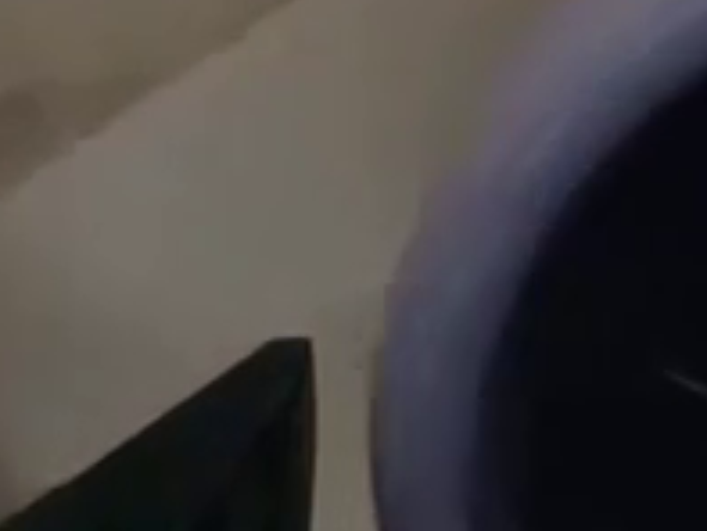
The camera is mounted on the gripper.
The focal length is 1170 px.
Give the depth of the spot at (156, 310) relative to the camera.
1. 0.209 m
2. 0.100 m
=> 1
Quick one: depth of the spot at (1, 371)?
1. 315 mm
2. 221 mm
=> 2
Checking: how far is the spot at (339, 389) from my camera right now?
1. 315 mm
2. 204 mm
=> 2
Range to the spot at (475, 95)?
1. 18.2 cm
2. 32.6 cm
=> 1
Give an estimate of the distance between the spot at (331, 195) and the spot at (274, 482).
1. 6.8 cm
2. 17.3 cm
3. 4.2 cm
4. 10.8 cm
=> 4
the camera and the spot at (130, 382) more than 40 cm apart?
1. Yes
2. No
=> 2
